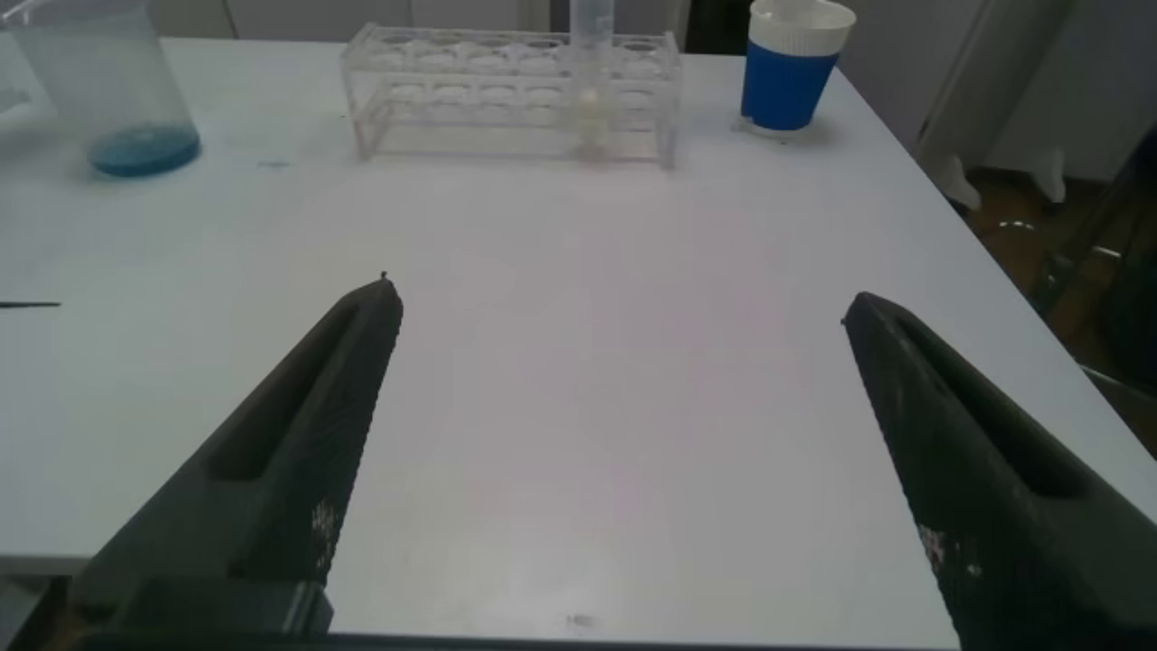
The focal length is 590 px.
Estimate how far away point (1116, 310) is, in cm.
120.9
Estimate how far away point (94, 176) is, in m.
0.42
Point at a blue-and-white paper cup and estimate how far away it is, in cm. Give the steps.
Position in the image: (798, 37)
Edge pixels: (747, 62), (830, 70)
Apparent size = sqrt((830 - 747)**2 + (70 - 62)**2) = 83 px
True size ~ 6.2 cm
Distance = focal length * true size / apparent size = 590 * 6.2 / 83 = 44.1 cm
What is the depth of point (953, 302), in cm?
34.0
